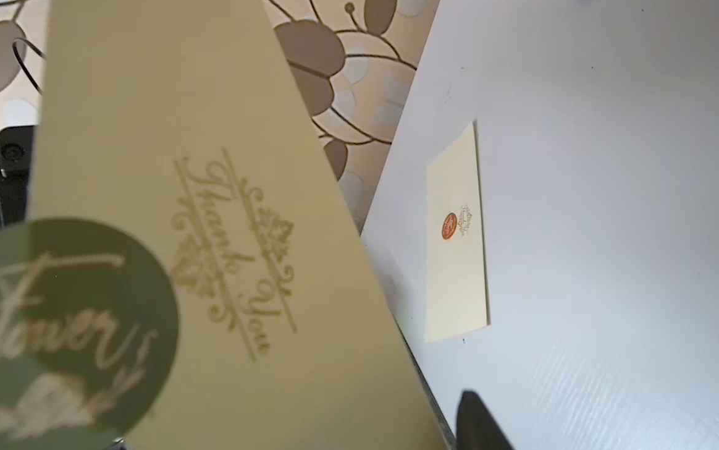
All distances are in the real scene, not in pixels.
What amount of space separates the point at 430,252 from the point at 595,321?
24.3 centimetres

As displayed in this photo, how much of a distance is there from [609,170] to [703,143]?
0.061 m

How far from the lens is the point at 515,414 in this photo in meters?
0.337

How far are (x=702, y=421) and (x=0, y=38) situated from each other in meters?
0.860

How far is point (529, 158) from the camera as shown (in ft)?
1.221

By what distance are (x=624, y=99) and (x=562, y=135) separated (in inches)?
2.21

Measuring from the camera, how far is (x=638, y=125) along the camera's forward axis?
0.273 meters

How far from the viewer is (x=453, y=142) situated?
51.1 cm

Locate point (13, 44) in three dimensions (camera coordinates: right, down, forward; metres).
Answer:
(-0.506, -0.248, 0.591)

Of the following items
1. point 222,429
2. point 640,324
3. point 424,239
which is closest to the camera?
point 222,429

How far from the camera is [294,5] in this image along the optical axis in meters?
0.668

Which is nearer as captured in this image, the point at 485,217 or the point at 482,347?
the point at 482,347

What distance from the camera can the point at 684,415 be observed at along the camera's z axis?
225 millimetres

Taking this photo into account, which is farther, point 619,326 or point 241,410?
point 619,326

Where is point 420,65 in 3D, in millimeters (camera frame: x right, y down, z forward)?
(105, -252, 676)

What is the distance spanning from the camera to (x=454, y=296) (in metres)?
0.446

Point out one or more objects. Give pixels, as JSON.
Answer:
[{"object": "round green sticker", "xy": [37, 345]}]

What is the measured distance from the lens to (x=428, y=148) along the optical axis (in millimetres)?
577
